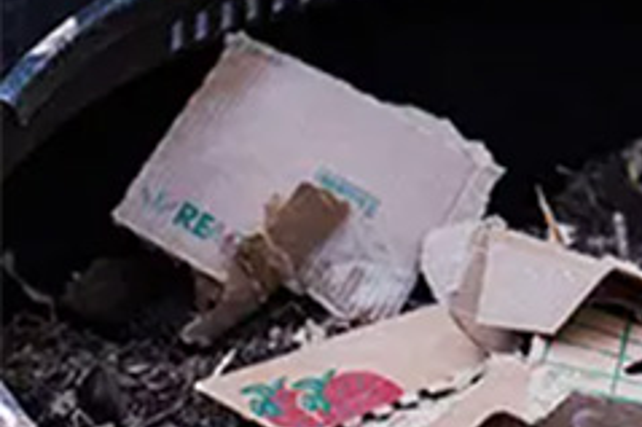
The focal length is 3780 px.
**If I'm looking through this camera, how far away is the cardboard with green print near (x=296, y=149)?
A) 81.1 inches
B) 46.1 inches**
A

